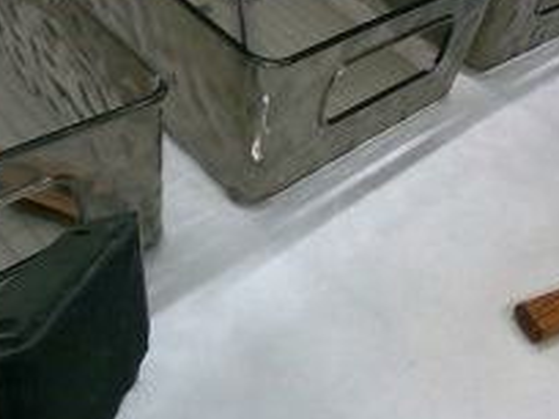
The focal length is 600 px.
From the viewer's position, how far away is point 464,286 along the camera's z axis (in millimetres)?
243

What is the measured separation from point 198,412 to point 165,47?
0.138 m

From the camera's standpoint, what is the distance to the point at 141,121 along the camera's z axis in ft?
0.590

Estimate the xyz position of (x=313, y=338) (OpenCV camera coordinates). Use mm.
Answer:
(13, 48, 220)

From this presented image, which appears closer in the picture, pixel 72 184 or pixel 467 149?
pixel 72 184

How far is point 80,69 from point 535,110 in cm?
24.3

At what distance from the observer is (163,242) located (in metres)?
0.239

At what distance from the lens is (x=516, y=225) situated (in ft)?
0.884

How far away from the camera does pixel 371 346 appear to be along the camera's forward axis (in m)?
0.220

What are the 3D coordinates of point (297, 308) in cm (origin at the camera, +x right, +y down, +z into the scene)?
(0.7, 3.8, 22.7)

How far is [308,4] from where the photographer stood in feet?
1.195

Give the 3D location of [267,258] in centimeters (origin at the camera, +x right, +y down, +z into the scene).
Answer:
(-0.4, 2.0, 24.0)

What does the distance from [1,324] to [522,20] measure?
325 mm

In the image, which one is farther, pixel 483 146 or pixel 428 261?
pixel 483 146

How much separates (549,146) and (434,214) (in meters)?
0.093

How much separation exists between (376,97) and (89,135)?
5.54 inches

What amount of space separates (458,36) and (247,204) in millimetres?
132

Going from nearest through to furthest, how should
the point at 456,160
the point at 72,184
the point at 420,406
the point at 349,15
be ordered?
the point at 72,184 < the point at 420,406 < the point at 456,160 < the point at 349,15

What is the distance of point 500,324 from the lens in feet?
0.764

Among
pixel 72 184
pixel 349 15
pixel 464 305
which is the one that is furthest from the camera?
pixel 349 15

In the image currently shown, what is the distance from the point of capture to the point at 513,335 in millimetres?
230

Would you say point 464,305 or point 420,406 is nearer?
point 420,406

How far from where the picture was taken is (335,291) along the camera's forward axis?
234 millimetres
